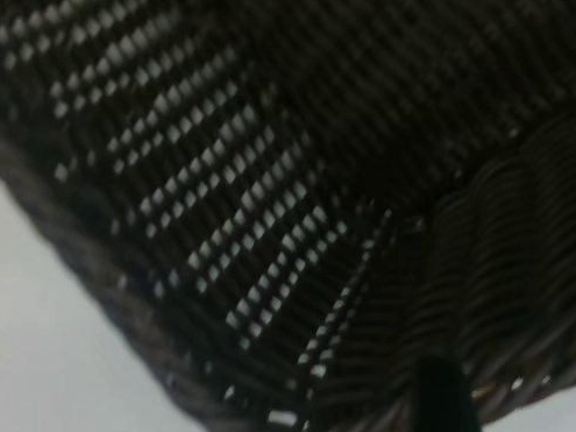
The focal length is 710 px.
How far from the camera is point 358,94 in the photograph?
24.9cm

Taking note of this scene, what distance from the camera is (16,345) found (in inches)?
15.22

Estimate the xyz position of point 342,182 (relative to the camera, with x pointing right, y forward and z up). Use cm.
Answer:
(2.0, 26.2, 1.3)

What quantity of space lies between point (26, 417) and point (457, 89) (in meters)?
0.31

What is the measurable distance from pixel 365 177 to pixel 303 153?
0.082 ft

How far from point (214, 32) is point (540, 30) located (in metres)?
0.12

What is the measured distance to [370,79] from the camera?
245 mm

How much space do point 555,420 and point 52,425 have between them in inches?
10.69

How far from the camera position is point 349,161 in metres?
0.26

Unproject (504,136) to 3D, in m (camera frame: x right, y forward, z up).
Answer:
(0.070, 0.230, 0.026)

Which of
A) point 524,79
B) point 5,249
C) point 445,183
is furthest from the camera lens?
point 5,249

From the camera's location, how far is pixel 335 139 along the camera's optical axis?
0.26 m

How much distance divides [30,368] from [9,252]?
70mm

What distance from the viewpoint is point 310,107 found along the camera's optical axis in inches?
10.21

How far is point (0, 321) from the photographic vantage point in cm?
38.6

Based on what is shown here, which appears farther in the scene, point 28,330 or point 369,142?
point 28,330

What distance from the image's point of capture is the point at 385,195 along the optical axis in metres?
0.26

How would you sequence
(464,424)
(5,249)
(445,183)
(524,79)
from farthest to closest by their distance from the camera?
(5,249) > (445,183) > (524,79) > (464,424)

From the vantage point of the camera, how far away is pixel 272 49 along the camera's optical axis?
25.8 centimetres

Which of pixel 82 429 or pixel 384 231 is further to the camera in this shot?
pixel 82 429

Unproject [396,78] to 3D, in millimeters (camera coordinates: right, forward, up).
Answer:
(37, 241, 47)

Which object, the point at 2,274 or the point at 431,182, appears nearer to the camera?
the point at 431,182
